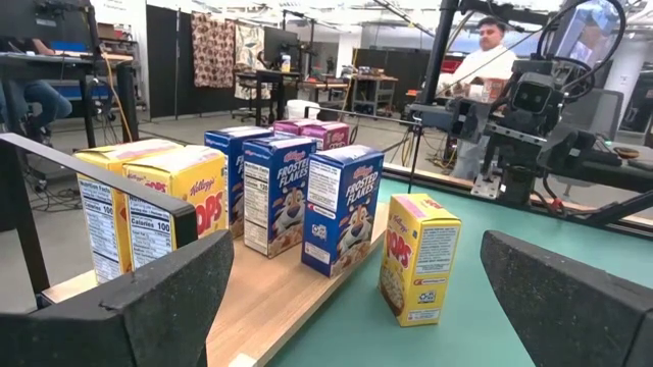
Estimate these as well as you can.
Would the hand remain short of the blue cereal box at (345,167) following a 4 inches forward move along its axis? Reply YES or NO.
YES.
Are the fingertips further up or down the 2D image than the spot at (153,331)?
Up.
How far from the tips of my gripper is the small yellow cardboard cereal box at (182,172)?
6.7 inches.
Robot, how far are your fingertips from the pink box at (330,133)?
13.6 inches.
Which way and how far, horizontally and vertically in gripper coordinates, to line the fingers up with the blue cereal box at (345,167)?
0.1 inches right, 1.1 inches down.
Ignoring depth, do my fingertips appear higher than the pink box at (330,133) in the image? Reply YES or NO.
NO.
